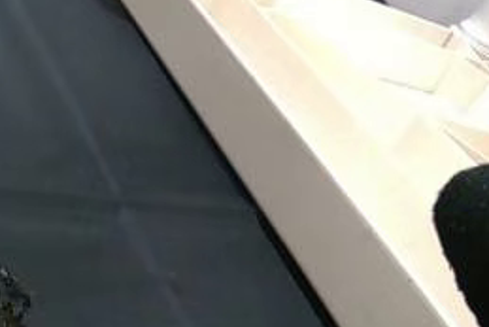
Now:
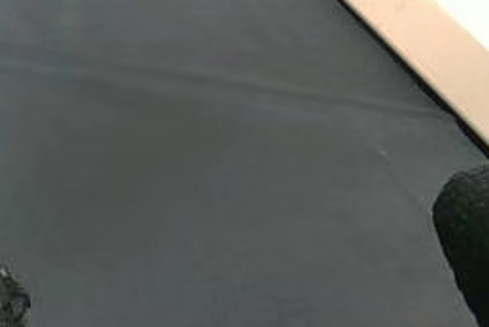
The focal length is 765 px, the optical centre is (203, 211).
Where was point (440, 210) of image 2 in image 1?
on the gripper
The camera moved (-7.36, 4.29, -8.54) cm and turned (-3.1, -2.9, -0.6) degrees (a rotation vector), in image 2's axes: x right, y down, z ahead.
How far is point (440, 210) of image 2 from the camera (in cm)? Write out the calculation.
In image 1: it moves with the camera, so can't triangulate
Depth ≈ 10.3 cm
